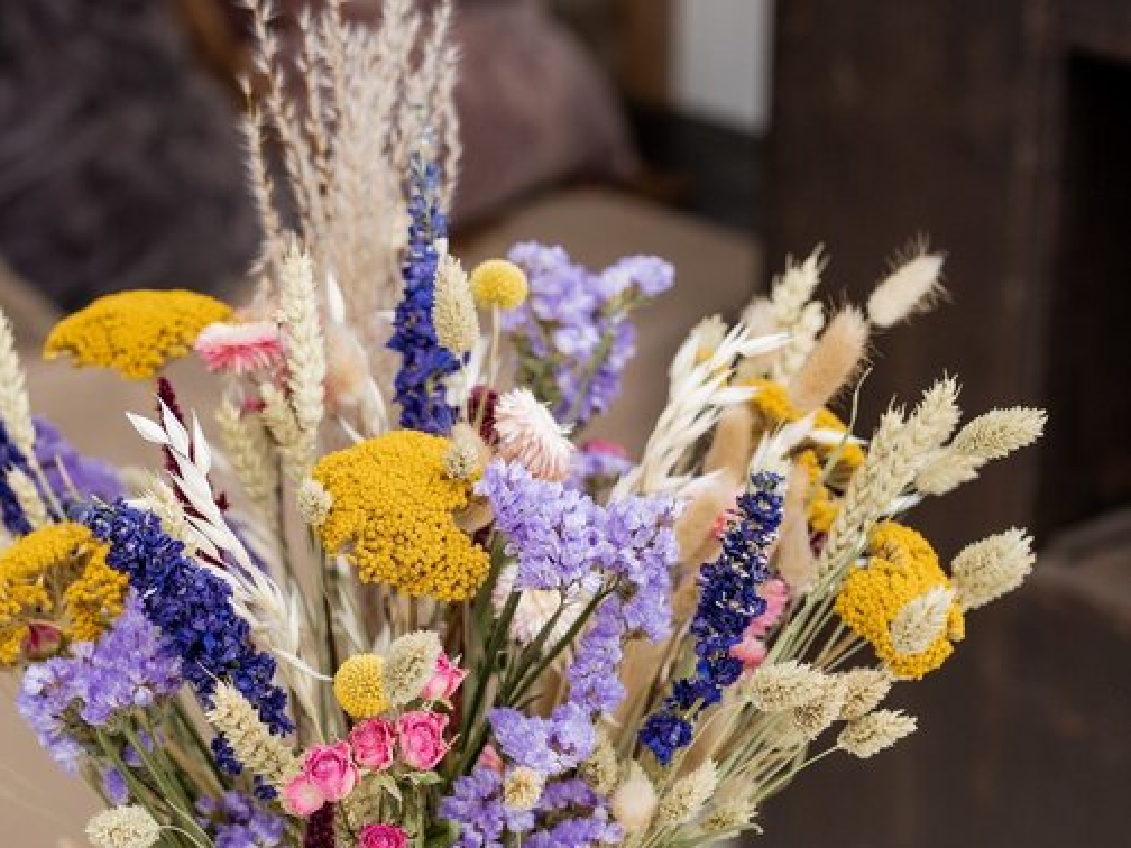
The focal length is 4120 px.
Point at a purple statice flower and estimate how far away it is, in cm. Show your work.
Location: (593, 570)
Edge pixels: (575, 763), (586, 494)
Apparent size = √((586 − 575)² + (763 − 494)²) = 269 px
Physical size ≈ 11.3 cm
Distance from the camera = focal length × physical size ÷ apparent size = 4120 × 11.3 ÷ 269 = 173.1 cm
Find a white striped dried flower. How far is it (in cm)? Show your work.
Location: (301, 351)
Edge pixels: (297, 243), (308, 467)
Apparent size = √((308 − 297)² + (467 − 243)²) = 224 px
Physical size ≈ 9.5 cm
Distance from the camera = focal length × physical size ÷ apparent size = 4120 × 9.5 ÷ 224 = 174.7 cm
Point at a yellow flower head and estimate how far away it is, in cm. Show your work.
Location: (135, 330)
Edge pixels: (43, 348), (232, 312)
Apparent size = √((232 − 43)² + (348 − 312)²) = 192 px
Physical size ≈ 8.6 cm
Distance from the camera = focal length × physical size ÷ apparent size = 4120 × 8.6 ÷ 192 = 184.5 cm
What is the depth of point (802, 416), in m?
1.858
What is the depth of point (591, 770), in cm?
179.3
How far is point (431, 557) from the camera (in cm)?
169.6
